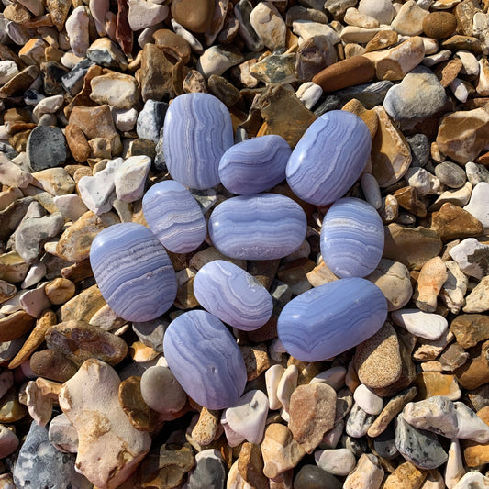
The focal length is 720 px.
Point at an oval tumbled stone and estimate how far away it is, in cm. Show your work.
Position in the image: (331, 318)
Edges: (281, 340), (383, 296)
Apparent size = sqrt((383 - 281)^2 + (340 - 296)^2) = 111 px
Real size: about 3.1 cm
Depth = focal length * real size / apparent size = 720 * 3.1 / 111 = 20.1 cm
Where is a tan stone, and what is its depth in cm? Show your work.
Position in the image: (389, 151)
Edges: (381, 105), (392, 184)
Apparent size = sqrt((392 - 381)^2 + (184 - 105)^2) = 80 px
Real size: about 2.4 cm
Depth = focal length * real size / apparent size = 720 * 2.4 / 80 = 21.6 cm
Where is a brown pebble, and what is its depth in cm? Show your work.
Position in the image: (345, 73)
Edges: (314, 83), (374, 65)
Apparent size = sqrt((374 - 314)^2 + (83 - 65)^2) = 63 px
Real size: about 2.0 cm
Depth = focal length * real size / apparent size = 720 * 2.0 / 63 = 22.9 cm
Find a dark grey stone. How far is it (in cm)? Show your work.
Position in the image: (418, 446)
Edges: (395, 426), (441, 464)
Apparent size = sqrt((441 - 395)^2 + (464 - 426)^2) = 60 px
Real size: about 1.6 cm
Depth = focal length * real size / apparent size = 720 * 1.6 / 60 = 19.2 cm
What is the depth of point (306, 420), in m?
0.19
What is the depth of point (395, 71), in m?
0.22
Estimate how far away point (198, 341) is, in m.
0.20
